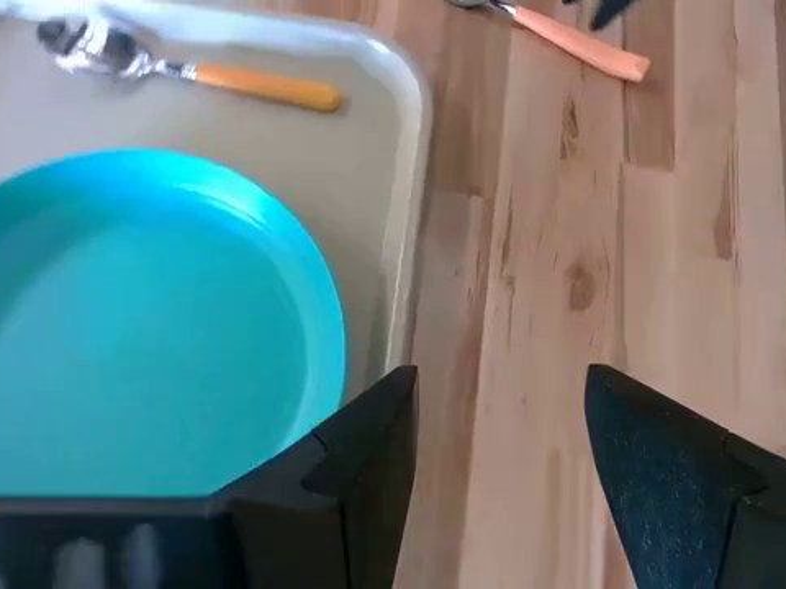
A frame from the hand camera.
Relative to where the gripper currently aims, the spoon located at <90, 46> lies 0.25 metres left and 0.09 metres up.
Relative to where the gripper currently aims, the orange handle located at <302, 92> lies 0.12 metres left and 0.07 metres up.
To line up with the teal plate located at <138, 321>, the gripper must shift left.
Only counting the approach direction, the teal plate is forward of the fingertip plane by 0.20 metres.
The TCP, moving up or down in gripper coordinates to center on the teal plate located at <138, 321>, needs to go 0.07 metres down.
